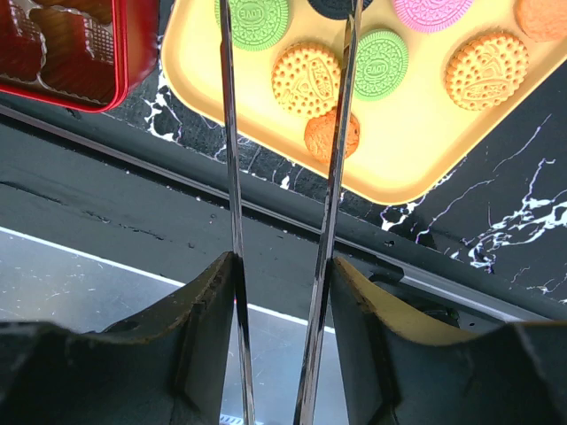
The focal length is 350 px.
> For someone behind the camera facing the same way, is the pink cookie at (422, 15) on their left-hand side?
no
> Which side of the round green cookie at (383, 50) do I put my fingers on to slide it farther from the gripper, right or left, in the camera view?
left
> Measuring the gap starting at the gripper and ending at the pink cookie at (422, 15), which direction would the ruler point, from the camera's view, right or left?
right
